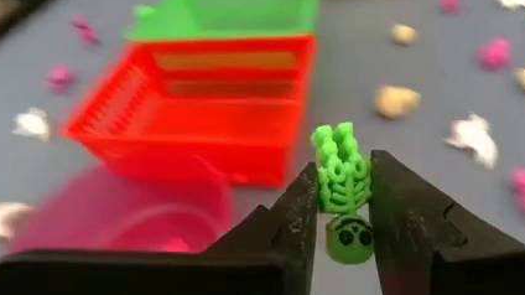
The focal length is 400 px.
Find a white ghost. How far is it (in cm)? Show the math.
Location: (468, 136)
Edges: (453, 123), (497, 150)
Size in the image = √((497 − 453)² + (150 − 123)²) = 52 px
Physical size ≈ 3.2 cm
Distance = focal length × physical size / size in the image = 400 × 3.2 / 52 = 24.6 cm
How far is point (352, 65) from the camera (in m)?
0.362
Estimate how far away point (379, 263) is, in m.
0.083
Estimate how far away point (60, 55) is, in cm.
45.5
